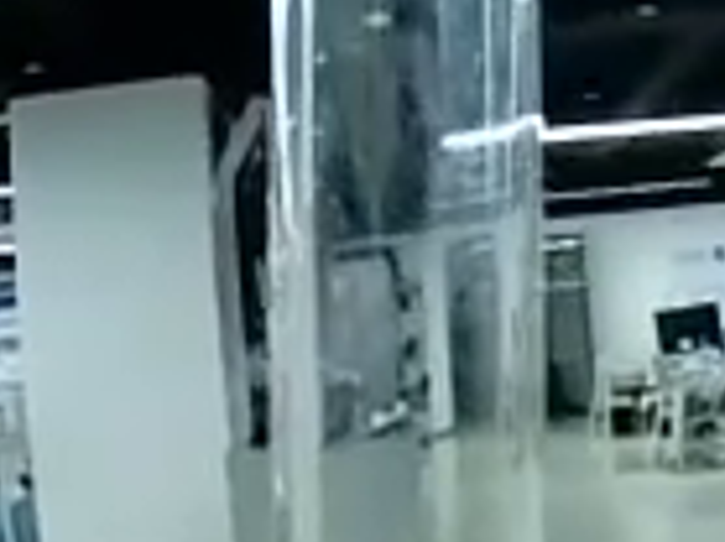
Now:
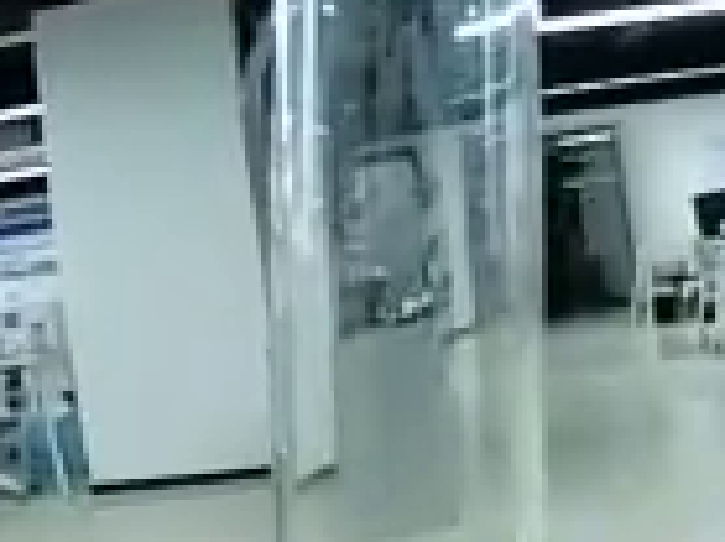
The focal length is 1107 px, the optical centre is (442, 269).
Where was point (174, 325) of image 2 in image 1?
[134, 418]
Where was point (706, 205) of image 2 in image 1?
[668, 322]
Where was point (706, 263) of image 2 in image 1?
[665, 379]
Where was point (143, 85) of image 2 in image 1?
[114, 176]
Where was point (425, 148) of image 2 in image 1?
moved
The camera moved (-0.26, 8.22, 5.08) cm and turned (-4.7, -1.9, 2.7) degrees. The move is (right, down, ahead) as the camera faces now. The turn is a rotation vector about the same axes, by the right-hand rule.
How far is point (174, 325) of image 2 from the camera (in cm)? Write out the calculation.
In image 1: (134, 418)
Lens distortion: too large to triangulate
Depth ≈ 486.0 cm
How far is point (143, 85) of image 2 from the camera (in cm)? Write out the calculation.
In image 1: (114, 176)
Lens distortion: too large to triangulate
Depth ≈ 488.0 cm
